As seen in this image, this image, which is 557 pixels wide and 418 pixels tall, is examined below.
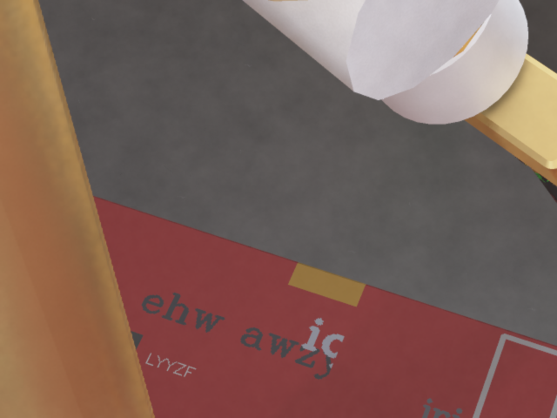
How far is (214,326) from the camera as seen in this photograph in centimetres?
91.2

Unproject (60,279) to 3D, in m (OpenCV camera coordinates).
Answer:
(-0.061, 0.020, 0.434)

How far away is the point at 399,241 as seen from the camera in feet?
6.278

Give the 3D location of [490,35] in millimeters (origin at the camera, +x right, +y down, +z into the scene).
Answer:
(80, -65, 584)

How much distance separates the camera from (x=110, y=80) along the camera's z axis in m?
2.055

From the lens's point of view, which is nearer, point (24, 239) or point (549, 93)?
point (24, 239)

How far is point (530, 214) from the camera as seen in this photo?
193.6 centimetres

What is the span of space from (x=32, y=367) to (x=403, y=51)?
0.163 m

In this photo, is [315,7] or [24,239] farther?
[315,7]

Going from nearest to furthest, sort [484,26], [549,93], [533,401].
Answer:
[484,26]
[549,93]
[533,401]

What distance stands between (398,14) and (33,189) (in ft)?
0.511

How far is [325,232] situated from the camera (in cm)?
192.1

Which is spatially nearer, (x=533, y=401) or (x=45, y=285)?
(x=45, y=285)

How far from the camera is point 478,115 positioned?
24.63 inches

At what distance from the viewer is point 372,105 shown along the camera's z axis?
203.2 cm

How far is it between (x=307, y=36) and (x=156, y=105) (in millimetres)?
1537

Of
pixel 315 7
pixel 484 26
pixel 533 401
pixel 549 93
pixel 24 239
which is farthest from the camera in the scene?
pixel 533 401

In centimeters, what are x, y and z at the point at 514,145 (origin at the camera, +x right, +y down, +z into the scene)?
(9.4, -2.5, 61.8)

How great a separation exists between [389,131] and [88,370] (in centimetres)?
154.8

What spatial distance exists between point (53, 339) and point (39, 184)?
70 millimetres

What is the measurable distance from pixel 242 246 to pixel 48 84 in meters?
0.563

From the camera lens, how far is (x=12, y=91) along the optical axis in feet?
1.192

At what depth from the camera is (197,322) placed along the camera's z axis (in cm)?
91.3
